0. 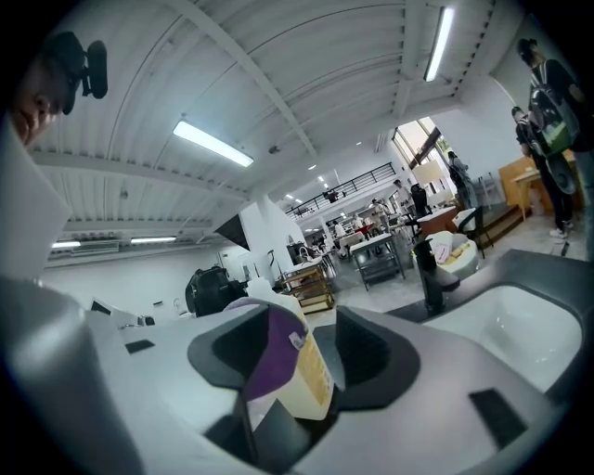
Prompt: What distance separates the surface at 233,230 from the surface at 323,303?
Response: 3.81 m

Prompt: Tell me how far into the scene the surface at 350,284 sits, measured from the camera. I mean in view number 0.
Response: 2.66 m

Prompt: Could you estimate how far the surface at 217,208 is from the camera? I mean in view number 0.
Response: 3.54 m

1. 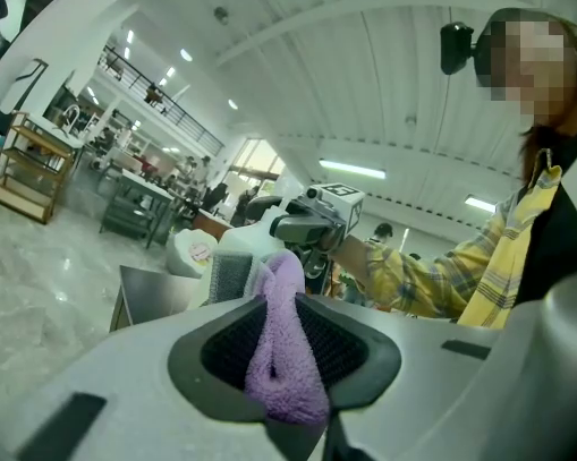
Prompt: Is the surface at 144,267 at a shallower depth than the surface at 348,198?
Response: no

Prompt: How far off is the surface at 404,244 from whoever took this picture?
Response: 3.87 m

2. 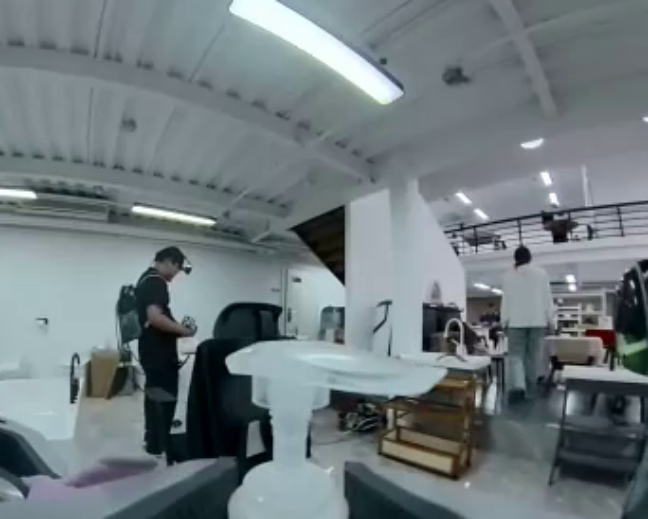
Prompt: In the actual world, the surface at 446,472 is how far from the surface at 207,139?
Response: 3.69 m

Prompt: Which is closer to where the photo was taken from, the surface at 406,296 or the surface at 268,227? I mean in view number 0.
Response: the surface at 406,296

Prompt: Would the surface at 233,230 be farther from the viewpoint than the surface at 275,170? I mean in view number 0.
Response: yes

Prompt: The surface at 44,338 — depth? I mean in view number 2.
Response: 3.24 m

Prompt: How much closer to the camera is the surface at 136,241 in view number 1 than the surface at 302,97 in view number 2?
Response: 0.58 m

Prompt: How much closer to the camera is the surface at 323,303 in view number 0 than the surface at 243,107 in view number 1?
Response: 0.36 m

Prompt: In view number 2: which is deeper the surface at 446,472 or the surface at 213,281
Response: the surface at 213,281

